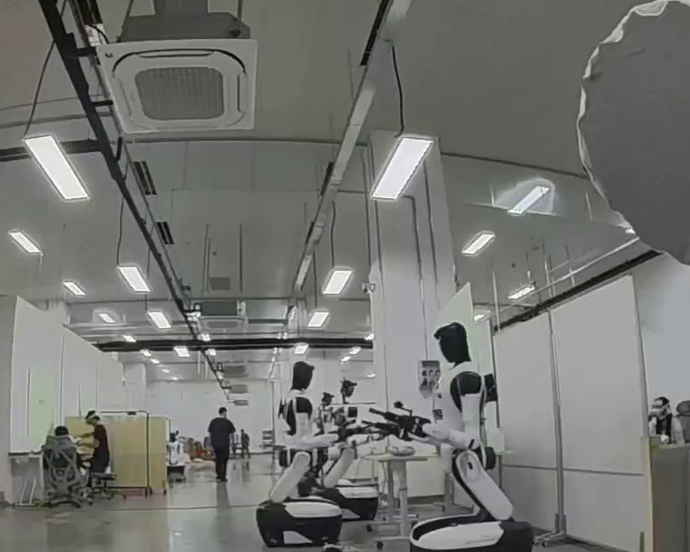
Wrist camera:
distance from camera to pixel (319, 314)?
8.954 m
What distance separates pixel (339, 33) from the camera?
5.479 m
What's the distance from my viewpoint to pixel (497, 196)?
8.701 m
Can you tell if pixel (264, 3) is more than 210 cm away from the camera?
Yes
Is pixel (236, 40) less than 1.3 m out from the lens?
No
